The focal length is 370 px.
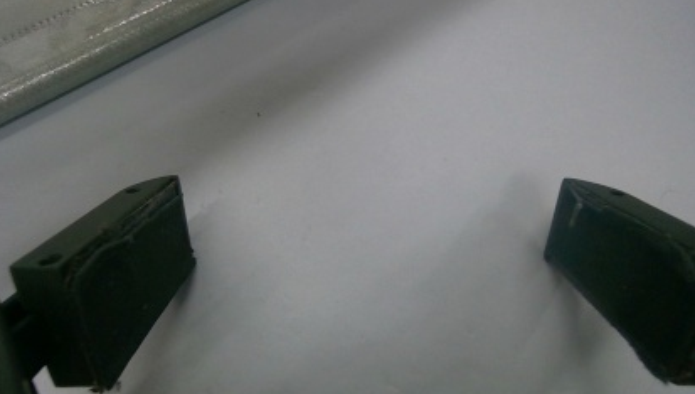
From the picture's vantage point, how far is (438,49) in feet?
0.412

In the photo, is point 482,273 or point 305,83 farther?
point 305,83

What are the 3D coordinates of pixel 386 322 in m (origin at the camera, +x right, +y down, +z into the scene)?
(0.010, 0.031, 0.092)

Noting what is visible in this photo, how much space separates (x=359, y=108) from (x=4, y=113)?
0.104m

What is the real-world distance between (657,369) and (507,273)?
0.037 meters

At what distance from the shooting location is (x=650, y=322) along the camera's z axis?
63 mm

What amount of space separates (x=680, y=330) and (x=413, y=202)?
0.061 meters

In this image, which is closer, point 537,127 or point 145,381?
point 145,381

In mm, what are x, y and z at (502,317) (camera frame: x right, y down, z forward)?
(40, 31, 93)

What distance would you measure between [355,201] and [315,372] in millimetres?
45

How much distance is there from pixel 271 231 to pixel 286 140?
0.028m

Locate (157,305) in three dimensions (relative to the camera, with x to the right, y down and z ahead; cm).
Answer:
(-3.8, 2.1, 7.2)

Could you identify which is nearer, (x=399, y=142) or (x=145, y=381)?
(x=145, y=381)

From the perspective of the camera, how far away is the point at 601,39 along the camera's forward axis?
130 millimetres

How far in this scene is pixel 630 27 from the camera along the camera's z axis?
0.133 meters

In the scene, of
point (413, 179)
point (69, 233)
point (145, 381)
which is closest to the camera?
point (69, 233)

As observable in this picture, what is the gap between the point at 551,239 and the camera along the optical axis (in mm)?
91

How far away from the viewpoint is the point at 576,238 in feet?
0.258

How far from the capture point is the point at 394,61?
12.3 cm

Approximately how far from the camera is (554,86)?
0.398 feet

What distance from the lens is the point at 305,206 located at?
0.336 ft

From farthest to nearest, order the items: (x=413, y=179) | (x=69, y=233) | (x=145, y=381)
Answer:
(x=413, y=179) → (x=145, y=381) → (x=69, y=233)

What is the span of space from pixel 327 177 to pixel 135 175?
2.17 inches
